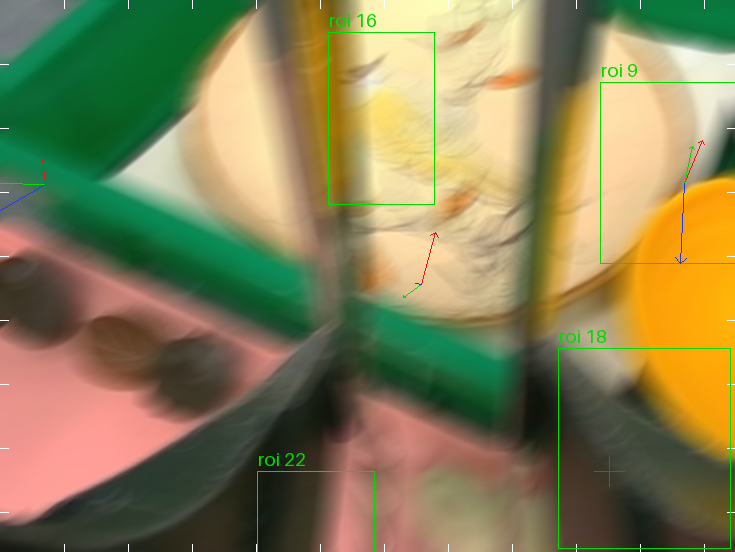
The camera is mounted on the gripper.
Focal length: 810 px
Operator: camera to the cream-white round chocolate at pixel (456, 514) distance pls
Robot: ~25.7cm
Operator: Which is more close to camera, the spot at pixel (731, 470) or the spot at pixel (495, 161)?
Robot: the spot at pixel (731, 470)
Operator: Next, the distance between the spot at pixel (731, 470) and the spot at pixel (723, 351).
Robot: ~21.2cm
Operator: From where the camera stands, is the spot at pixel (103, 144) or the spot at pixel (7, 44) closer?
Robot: the spot at pixel (103, 144)
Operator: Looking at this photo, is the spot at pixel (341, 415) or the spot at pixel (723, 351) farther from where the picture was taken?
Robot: the spot at pixel (723, 351)
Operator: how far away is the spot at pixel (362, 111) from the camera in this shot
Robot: ~34.1cm
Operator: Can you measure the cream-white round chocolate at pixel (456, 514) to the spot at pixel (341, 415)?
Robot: ~12.9cm
